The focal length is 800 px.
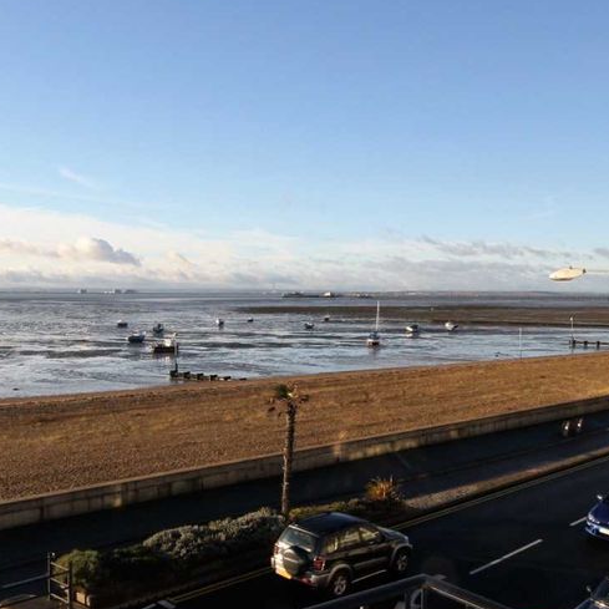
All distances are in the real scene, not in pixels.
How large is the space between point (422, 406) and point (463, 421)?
11300mm

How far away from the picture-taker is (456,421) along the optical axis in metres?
39.3

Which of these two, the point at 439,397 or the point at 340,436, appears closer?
the point at 340,436

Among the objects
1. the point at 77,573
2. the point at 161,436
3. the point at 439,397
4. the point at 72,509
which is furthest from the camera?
the point at 439,397

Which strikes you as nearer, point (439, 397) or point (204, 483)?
point (204, 483)

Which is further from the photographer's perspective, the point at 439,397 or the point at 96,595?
the point at 439,397

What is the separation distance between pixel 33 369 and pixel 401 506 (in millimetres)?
53274

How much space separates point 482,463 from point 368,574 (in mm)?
13611

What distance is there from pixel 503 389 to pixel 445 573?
129ft

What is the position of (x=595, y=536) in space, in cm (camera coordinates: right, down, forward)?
(799, 642, 2278)

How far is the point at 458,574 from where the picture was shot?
1964 cm

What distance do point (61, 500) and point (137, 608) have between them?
6.96 m

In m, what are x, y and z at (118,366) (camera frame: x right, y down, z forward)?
(-17.86, 6.06, 75.36)

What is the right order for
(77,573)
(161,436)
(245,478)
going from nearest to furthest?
(77,573) → (245,478) → (161,436)

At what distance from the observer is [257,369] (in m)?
75.3

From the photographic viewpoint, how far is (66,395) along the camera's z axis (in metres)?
53.7

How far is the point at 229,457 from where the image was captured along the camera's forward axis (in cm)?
3312

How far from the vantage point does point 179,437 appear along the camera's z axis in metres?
37.7

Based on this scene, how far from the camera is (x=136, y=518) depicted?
2335cm

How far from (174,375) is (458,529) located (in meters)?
46.3

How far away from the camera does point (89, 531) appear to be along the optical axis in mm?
22058

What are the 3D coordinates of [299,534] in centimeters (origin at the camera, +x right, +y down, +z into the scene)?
(-14, 543, 1877)

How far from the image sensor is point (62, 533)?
21737 millimetres
